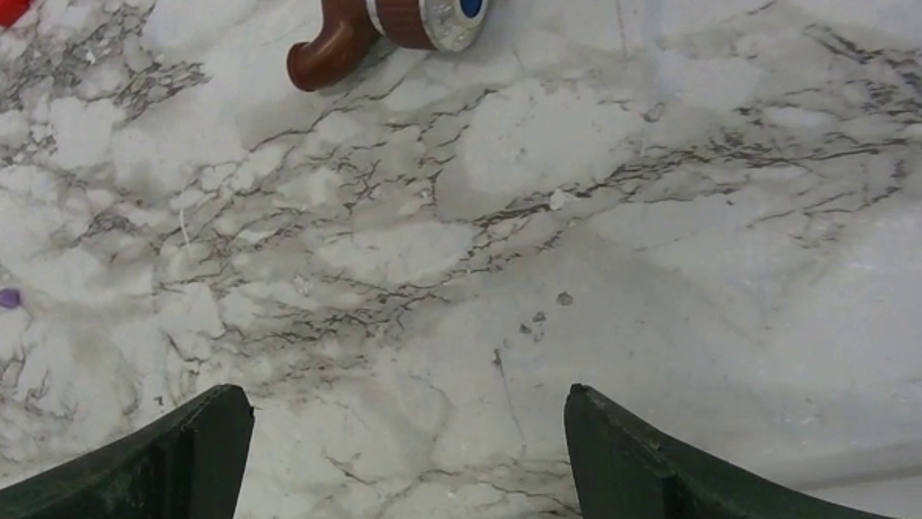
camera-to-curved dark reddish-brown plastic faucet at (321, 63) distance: 10 inches
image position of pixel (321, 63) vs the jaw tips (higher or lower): higher
